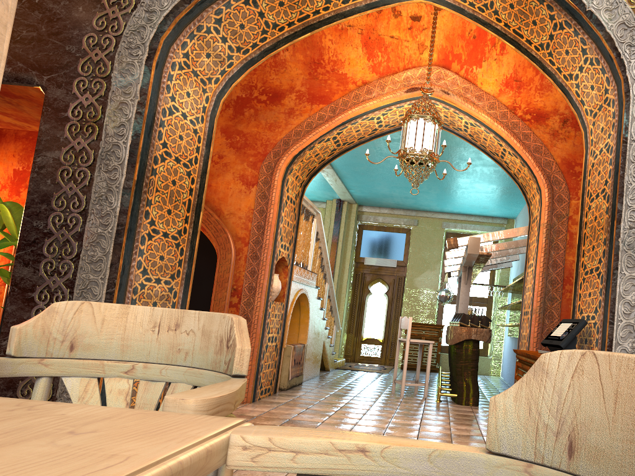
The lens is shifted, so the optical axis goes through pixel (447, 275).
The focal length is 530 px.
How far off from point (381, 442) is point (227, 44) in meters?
4.87

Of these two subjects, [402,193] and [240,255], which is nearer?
[240,255]

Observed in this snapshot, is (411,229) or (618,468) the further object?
(411,229)

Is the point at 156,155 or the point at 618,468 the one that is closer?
the point at 618,468

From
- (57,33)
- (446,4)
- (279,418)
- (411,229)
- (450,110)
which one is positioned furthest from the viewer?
(411,229)

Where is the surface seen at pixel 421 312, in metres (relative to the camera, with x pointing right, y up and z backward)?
(-0.62, -1.01, -14.76)

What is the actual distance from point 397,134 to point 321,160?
5.42ft

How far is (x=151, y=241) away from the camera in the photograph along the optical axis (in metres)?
4.22

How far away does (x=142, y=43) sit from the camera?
3.89m

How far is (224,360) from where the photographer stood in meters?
1.46

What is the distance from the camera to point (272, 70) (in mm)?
7255

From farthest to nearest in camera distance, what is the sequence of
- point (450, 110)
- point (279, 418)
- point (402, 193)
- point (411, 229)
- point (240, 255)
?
point (411, 229), point (402, 193), point (450, 110), point (240, 255), point (279, 418)

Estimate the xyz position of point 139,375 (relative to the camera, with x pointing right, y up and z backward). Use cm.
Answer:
(-89, -29, -154)

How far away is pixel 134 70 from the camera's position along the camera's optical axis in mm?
3875

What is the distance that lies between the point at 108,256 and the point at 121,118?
1.01 metres

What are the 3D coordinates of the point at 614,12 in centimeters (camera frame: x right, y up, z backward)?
(123, 196, -393)

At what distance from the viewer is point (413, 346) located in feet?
46.4

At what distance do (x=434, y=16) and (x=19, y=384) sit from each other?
5.56 meters

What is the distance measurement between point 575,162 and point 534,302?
6.52 ft

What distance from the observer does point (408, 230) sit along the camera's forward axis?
49.5ft

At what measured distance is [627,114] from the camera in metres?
3.97

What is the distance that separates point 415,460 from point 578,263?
4.30m

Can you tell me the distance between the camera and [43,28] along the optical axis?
13.1ft
